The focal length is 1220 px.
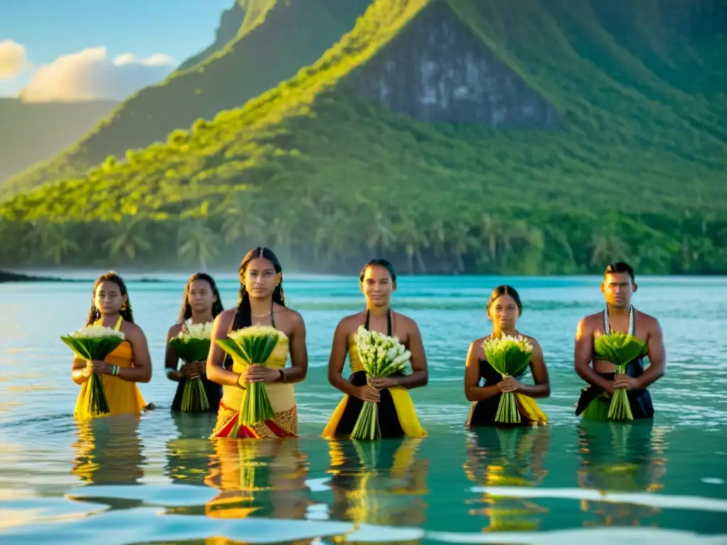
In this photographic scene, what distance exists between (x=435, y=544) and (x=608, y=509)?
1489 millimetres

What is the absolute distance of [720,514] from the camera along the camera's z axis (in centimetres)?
807

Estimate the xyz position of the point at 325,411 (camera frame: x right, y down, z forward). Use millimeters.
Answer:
(-487, 1780, 15664)

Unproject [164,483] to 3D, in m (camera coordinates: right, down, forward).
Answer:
(-1.51, 1.60, 9.26)

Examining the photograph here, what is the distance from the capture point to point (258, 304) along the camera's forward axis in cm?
995

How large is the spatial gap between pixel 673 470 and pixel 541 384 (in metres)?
1.83

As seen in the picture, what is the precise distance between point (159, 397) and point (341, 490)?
849 centimetres

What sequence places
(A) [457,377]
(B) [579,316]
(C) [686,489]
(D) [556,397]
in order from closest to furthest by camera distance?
(C) [686,489] → (D) [556,397] → (A) [457,377] → (B) [579,316]

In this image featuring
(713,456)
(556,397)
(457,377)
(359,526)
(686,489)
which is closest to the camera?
(359,526)

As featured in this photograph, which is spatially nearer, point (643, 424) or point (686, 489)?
point (686, 489)

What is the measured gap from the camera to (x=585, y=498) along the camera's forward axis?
8.58 m

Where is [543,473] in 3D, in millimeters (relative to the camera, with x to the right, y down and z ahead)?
(1419, 1587, 9633)

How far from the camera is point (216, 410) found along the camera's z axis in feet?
44.5

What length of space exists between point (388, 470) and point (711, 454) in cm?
316

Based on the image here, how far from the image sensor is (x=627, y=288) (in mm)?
11820

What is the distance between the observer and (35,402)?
16.3m

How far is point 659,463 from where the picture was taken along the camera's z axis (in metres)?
10.3

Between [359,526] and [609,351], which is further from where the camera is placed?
[609,351]

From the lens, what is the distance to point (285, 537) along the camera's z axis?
24.0ft

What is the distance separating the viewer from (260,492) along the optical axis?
8766mm

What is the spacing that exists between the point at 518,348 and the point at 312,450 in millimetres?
2062

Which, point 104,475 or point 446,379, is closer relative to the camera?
point 104,475

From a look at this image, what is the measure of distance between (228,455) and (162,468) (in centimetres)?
60
